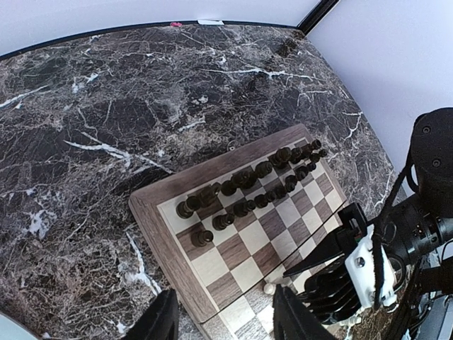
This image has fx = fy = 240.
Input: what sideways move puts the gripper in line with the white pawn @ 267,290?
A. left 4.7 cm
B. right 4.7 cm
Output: B
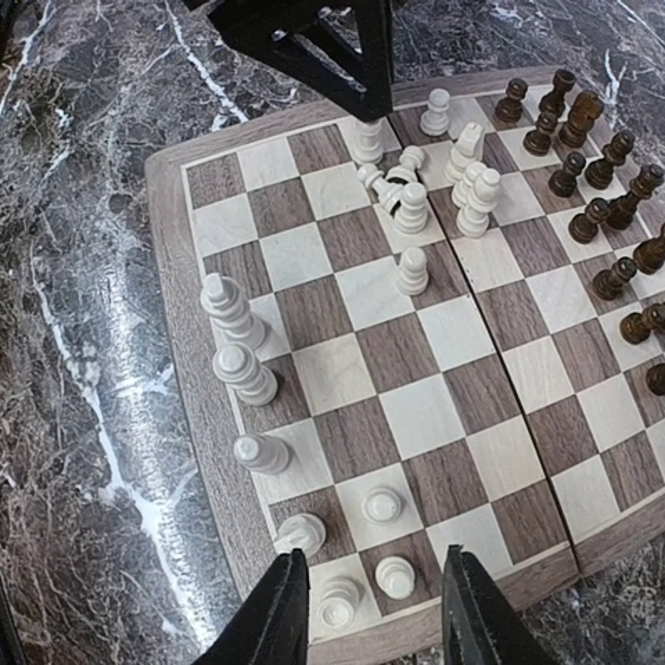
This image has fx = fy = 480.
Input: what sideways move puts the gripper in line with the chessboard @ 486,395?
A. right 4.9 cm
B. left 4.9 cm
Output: A
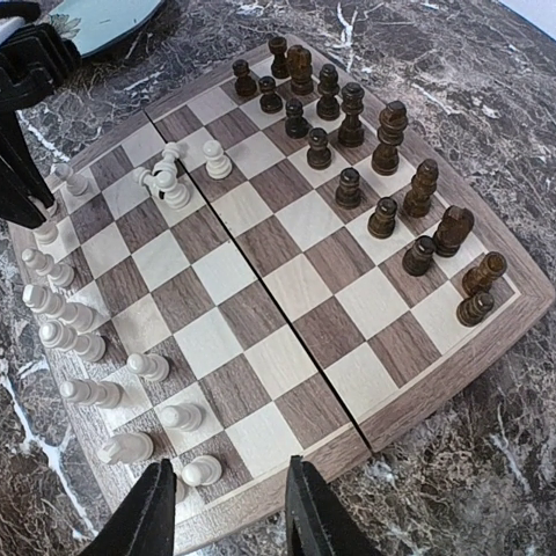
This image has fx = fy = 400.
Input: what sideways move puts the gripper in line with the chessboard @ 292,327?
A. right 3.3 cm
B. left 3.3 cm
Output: A
